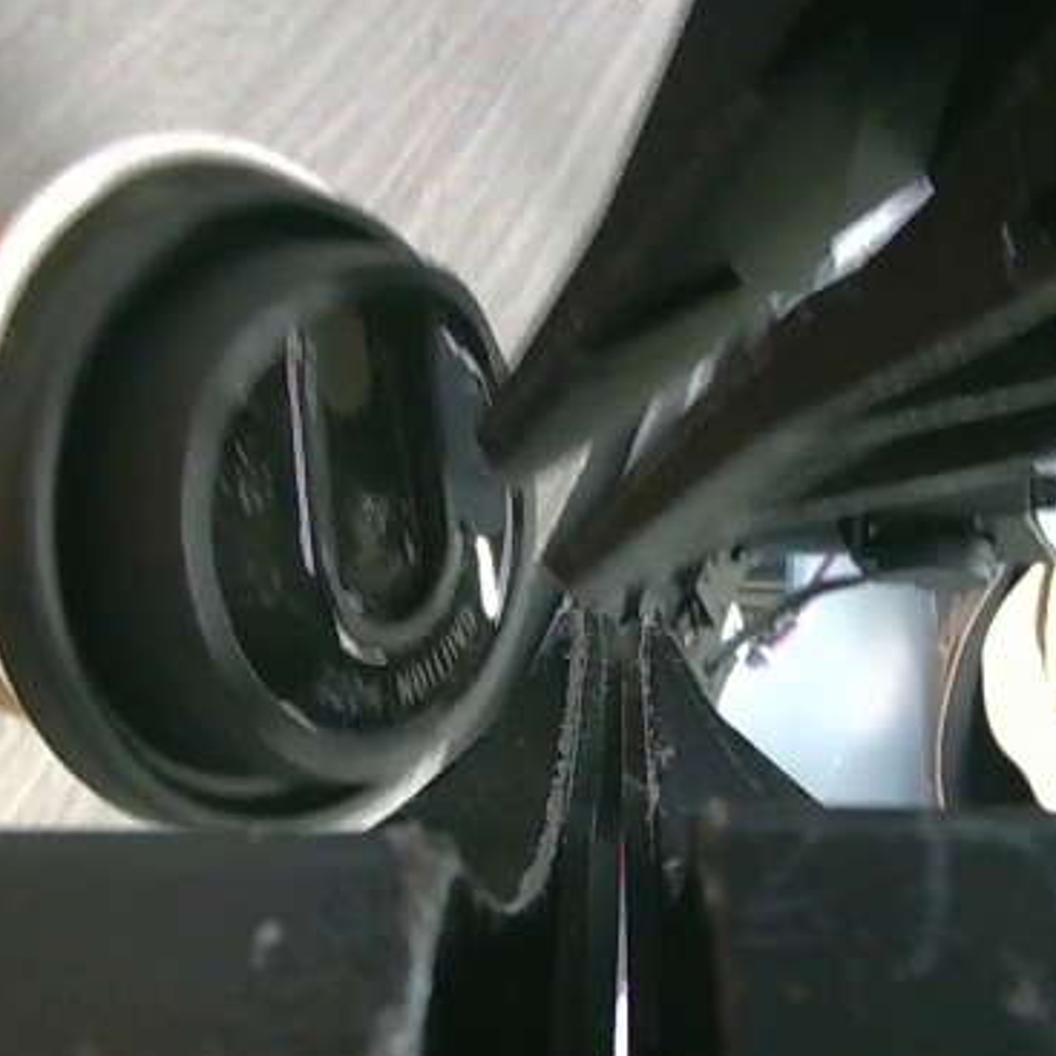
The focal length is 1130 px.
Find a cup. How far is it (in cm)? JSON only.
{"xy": [125, 470], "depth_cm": 12.3}
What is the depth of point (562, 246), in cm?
40.4
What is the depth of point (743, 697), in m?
0.540
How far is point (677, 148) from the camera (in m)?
0.128
